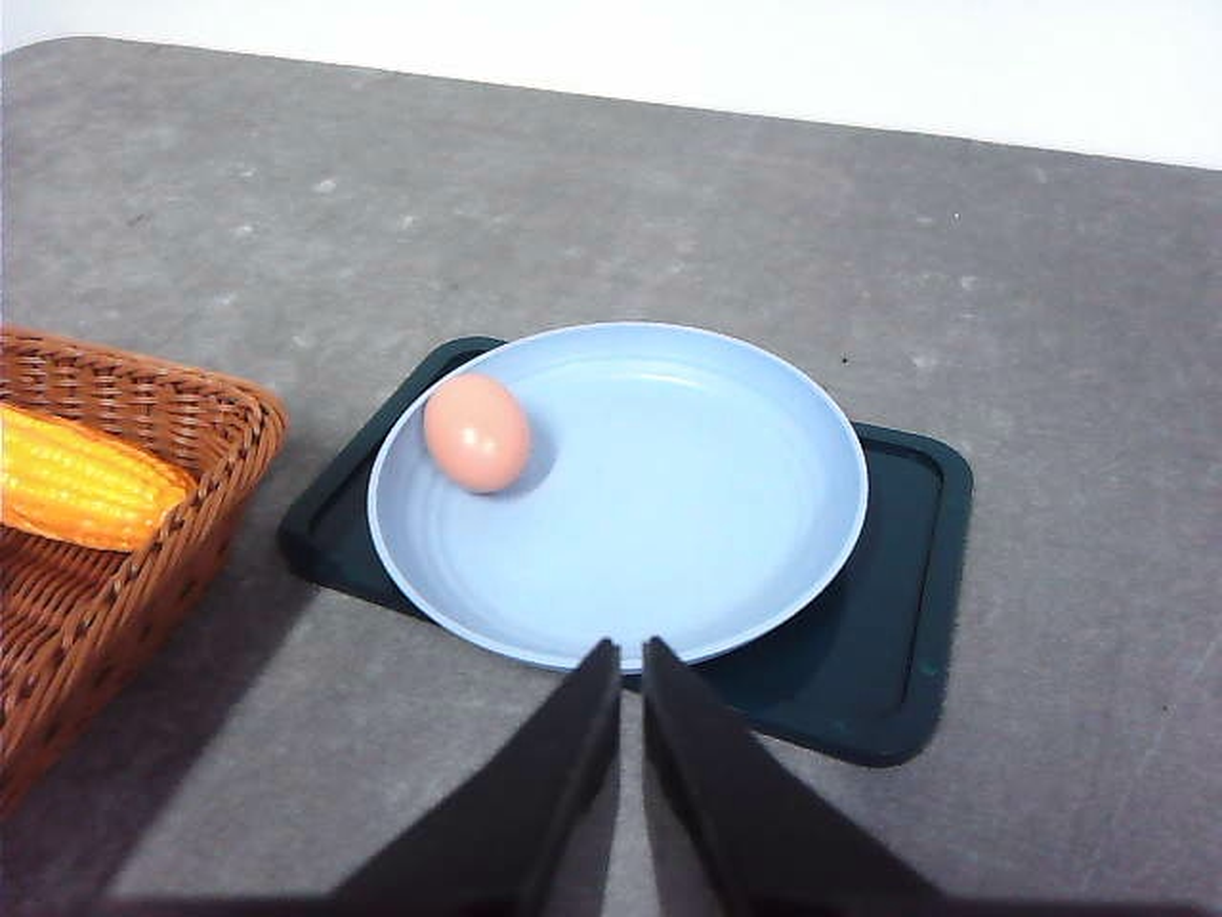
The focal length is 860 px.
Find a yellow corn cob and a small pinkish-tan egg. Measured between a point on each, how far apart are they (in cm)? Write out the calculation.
Yellow corn cob: at (77, 478), depth: about 32.8 cm
Small pinkish-tan egg: at (476, 432), depth: about 35.0 cm
Difference across the image: about 14.7 cm
Depth difference = 35.0 - 32.8 = 2.2 cm
Total distance = sqrt(difference across the image^2 + depth difference^2) = sqrt(14.7^2 + 2.2^2) = 14.9 cm
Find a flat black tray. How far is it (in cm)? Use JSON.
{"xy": [879, 631], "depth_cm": 32.5}
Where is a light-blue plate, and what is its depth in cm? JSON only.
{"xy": [688, 497], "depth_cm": 37.1}
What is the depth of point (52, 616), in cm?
32.9
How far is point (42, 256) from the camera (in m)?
0.54
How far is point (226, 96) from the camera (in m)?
0.72
